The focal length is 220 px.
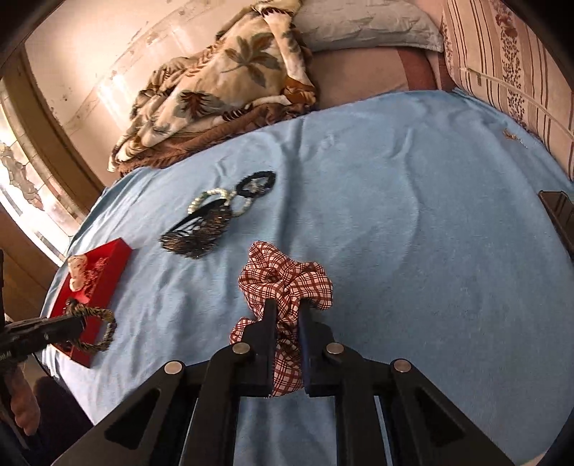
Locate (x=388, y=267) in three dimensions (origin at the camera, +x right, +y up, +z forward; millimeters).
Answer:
(83, -16, 159)

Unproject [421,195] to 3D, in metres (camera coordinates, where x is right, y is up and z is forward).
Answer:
(0.142, 0.053, 0.189)

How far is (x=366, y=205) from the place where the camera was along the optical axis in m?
0.209

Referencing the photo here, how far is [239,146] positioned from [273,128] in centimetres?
9.0

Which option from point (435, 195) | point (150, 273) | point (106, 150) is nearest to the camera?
point (435, 195)

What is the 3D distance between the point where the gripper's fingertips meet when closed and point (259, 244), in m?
0.049

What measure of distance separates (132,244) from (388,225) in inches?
16.54

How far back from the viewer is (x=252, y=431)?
0.365ft

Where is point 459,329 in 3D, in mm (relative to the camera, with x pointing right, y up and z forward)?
(119, -56, 105)

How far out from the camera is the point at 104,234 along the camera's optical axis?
462 mm

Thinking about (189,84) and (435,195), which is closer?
(435,195)

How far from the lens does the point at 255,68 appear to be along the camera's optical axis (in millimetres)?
390

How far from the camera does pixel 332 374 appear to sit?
6.6 cm

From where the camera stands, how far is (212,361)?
0.222 ft

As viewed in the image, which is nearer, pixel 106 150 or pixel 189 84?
pixel 189 84

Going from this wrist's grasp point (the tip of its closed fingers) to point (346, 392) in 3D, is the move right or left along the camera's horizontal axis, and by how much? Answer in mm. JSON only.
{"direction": "right", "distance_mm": 19}

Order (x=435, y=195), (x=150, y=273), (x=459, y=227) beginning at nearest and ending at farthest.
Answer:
(x=459, y=227) → (x=435, y=195) → (x=150, y=273)

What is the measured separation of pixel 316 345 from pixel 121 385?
0.792 feet

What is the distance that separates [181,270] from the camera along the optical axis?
0.810 feet

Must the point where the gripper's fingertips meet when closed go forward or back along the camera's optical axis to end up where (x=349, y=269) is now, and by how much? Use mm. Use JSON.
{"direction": "forward", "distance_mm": 43}

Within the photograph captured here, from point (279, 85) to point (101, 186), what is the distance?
4.180 ft

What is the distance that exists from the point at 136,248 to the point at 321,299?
14.02 inches

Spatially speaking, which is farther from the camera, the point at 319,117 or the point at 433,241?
the point at 319,117

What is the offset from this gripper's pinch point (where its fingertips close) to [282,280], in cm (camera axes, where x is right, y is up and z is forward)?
(-0.1, 1.7, 0.1)

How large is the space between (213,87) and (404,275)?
554mm

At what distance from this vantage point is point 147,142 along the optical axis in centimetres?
52.8

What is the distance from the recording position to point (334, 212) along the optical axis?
0.218 meters
